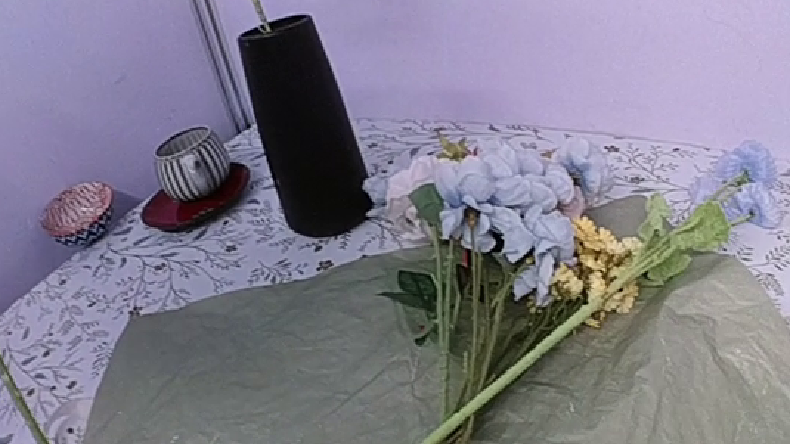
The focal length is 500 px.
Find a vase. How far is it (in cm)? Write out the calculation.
Location: (313, 154)
Endpoints: (261, 140), (347, 115)
Size in pixels = √((347 − 261)² + (140 − 115)²) = 90 px
True size ≈ 8.6 cm
Depth = focal length × true size ÷ size in pixels = 500 × 8.6 ÷ 90 = 47.8 cm
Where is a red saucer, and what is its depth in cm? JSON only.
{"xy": [169, 216], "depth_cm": 61.5}
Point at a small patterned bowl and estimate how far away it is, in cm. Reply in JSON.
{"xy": [77, 217], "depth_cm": 62.5}
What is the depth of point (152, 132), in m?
0.770
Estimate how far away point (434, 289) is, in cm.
38.5
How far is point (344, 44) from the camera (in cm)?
70.3
